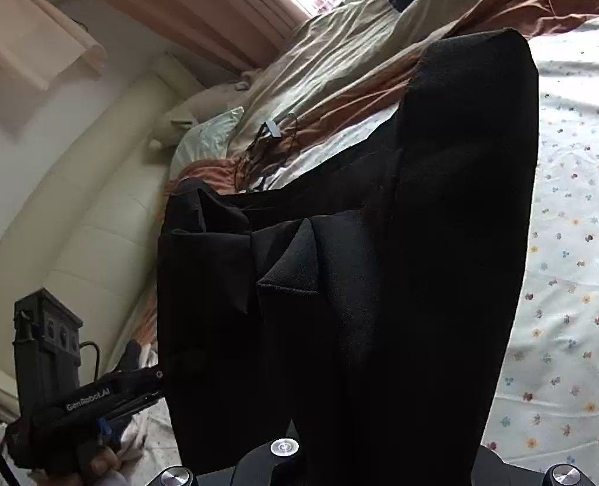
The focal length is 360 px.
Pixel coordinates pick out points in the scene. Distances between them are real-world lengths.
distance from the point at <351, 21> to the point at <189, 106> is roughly 0.80 metres
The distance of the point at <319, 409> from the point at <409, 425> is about 0.02 metres.
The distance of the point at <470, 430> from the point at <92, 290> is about 1.46 metres.
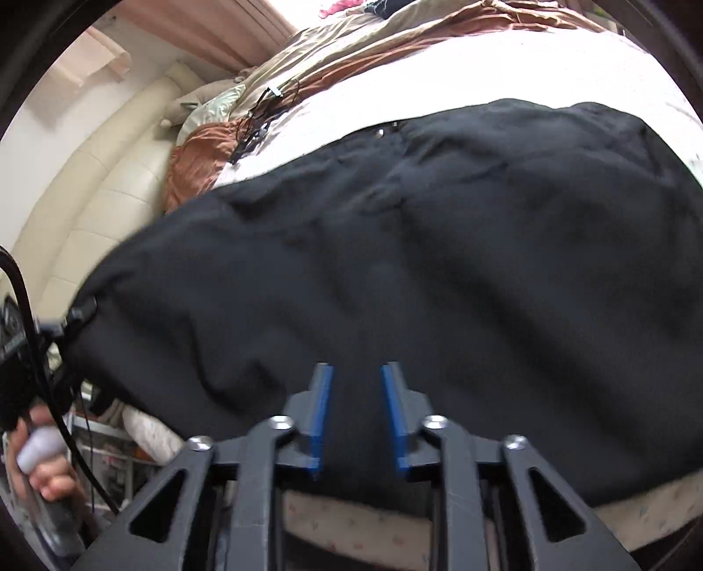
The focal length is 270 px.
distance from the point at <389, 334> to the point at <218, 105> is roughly 1.16 metres
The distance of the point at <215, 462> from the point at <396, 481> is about 0.11 metres.
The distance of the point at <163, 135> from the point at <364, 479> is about 1.56 metres.
